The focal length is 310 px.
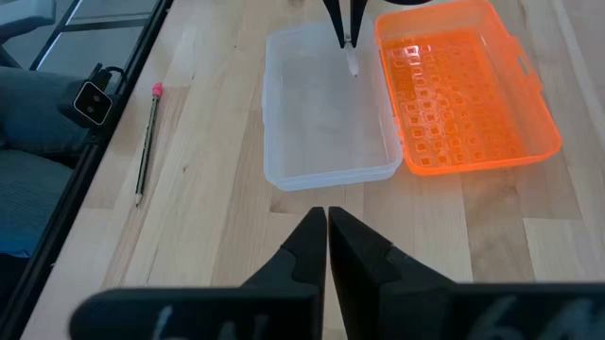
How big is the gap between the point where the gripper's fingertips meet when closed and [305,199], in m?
0.210

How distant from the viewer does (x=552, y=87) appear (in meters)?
0.328

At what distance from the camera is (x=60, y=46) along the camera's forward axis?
2.145 m

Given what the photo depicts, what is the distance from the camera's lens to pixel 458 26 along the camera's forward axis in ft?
1.254

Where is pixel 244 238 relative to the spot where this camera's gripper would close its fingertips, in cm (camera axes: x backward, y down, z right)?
(-20.2, 5.1, -6.9)

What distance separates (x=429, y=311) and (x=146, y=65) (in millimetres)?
524

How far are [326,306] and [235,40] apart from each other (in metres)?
0.383

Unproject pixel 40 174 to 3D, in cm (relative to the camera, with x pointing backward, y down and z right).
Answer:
(-40.4, 0.5, -34.9)

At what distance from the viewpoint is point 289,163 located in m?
0.340

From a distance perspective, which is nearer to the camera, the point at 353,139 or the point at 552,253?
the point at 552,253

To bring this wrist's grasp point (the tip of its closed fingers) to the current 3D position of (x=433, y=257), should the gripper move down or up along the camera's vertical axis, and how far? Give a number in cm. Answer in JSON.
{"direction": "down", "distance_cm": 5.9}

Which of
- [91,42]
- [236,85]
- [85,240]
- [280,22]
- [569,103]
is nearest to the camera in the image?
[569,103]

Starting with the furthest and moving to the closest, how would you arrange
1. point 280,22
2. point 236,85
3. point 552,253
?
point 280,22 → point 236,85 → point 552,253

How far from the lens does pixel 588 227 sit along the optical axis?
0.262 metres

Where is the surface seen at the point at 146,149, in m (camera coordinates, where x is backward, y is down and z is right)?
(-0.381, -0.026, -0.194)

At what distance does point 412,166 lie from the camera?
0.298 metres

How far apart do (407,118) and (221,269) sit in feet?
0.827

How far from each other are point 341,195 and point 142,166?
0.798 ft

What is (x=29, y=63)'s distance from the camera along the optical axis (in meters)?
2.041

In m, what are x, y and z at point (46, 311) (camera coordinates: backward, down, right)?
(-0.315, 0.147, -0.265)

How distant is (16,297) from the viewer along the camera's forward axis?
12.72 inches

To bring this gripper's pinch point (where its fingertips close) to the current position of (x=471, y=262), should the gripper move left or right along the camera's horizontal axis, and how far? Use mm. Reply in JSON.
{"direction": "right", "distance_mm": 138}

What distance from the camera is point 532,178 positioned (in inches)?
11.35

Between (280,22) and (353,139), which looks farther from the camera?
(280,22)

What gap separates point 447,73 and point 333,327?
30.2 centimetres

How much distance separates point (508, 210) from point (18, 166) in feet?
1.955

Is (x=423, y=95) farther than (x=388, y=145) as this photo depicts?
Yes
